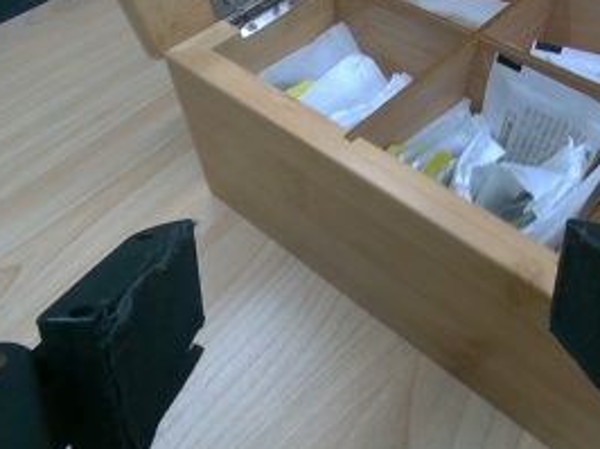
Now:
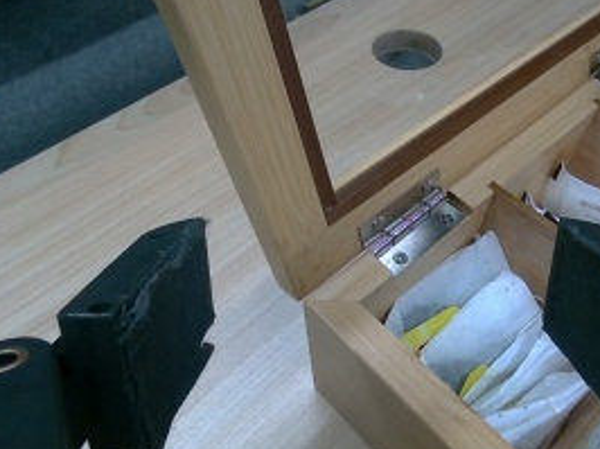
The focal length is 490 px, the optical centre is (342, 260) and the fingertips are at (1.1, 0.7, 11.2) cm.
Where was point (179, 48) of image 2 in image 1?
out of view
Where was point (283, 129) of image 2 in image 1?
out of view
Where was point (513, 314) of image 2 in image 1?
[364, 86]
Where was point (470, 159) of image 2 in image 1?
out of view
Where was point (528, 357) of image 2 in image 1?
[371, 105]
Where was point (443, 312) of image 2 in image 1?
[300, 84]
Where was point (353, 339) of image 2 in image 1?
[207, 73]
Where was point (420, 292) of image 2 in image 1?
[280, 71]
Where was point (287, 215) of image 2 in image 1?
out of view
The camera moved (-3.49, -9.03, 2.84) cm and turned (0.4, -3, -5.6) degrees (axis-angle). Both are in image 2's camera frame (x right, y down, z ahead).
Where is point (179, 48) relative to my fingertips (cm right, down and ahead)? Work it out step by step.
Match in image 1: out of view, so can't triangulate
Depth ≈ 10.7 cm
Right of the camera = (x - centre x) * depth / focal length = (179 - 342) * 10.7 / 490 = -3.6 cm
Down from the camera = (y - centre y) * depth / focal length = (48 - 260) * 10.7 / 490 = -4.6 cm
Offset = (right, down, depth) - fingertips = (-3.6, -4.6, 10.7) - (1.1, 0.7, 11.2) = (-4.7, -5.3, -0.5) cm
Would the fingertips close on that exact spot? no
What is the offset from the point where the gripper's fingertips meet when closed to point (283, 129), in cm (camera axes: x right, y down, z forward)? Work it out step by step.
Match in image 1: out of view, so can't triangulate
Depth ≈ 12.1 cm
Right of the camera = (x - centre x) * depth / focal length = (283 - 342) * 12.1 / 490 = -1.5 cm
Down from the camera = (y - centre y) * depth / focal length = (129 - 260) * 12.1 / 490 = -3.2 cm
Offset = (right, down, depth) - fingertips = (-1.5, -3.2, 12.1) - (1.1, 0.7, 11.2) = (-2.6, -3.9, 0.9) cm
Would the fingertips close on that exact spot? no
